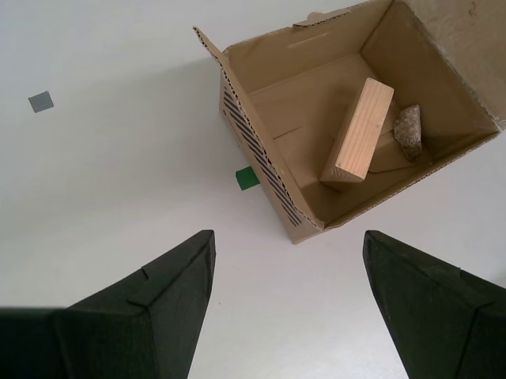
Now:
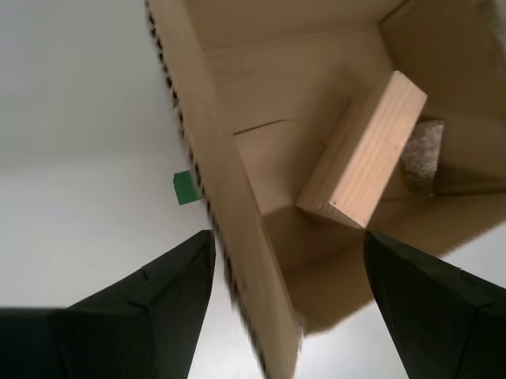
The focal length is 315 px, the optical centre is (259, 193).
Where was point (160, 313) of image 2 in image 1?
on the gripper
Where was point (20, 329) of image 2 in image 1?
on the gripper
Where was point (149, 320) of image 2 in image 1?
on the gripper
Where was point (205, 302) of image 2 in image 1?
on the gripper
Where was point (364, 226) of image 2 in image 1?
[363, 178]
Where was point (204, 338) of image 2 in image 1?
[271, 281]
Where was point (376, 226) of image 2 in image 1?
[387, 190]
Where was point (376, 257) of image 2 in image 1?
on the gripper
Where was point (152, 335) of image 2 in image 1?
on the gripper
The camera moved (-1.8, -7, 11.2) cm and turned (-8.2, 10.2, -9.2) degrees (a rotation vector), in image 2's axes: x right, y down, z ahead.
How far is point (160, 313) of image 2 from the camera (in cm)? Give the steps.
In image 1: it moves with the camera, so can't triangulate
Depth ≈ 6.2 cm
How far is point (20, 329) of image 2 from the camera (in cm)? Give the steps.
In image 1: it moves with the camera, so can't triangulate
Depth ≈ 3.5 cm
